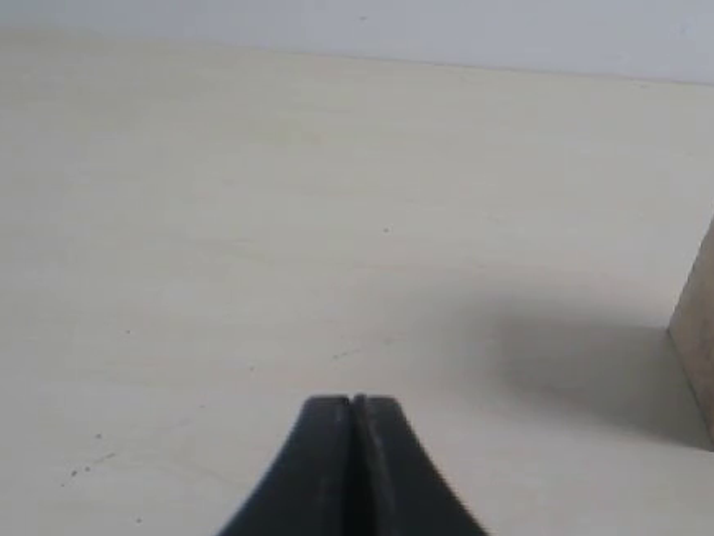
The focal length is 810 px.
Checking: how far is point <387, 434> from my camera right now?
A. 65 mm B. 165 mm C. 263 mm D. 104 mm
D

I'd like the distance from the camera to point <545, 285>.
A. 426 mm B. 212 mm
A

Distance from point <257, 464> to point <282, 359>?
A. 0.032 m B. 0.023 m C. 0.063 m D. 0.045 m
C

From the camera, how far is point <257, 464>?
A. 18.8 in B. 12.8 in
B

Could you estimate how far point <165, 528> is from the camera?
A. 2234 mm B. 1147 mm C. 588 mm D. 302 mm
D

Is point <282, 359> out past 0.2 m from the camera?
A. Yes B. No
A

